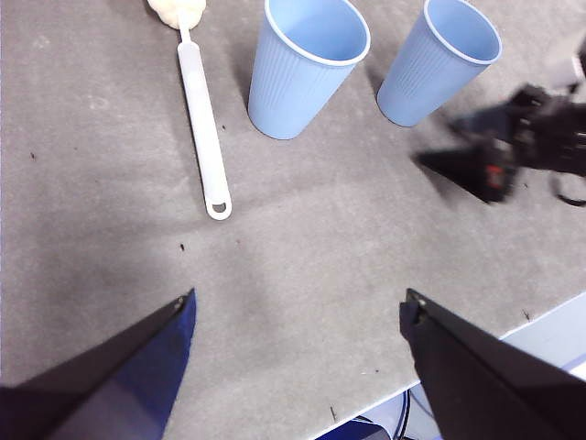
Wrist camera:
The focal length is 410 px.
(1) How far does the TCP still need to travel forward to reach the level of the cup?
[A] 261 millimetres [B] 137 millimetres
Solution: A
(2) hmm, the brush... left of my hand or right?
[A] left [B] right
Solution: A
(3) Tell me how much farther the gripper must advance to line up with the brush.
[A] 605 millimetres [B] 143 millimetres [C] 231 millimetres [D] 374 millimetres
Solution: C
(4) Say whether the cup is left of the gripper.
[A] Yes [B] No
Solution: B
